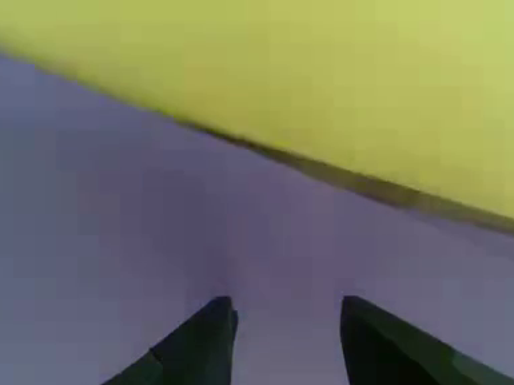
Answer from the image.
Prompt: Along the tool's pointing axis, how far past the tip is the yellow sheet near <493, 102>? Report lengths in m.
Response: 0.022 m

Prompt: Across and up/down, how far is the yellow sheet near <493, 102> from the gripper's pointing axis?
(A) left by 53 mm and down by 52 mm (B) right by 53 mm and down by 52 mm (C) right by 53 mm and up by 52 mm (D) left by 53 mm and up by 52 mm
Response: C

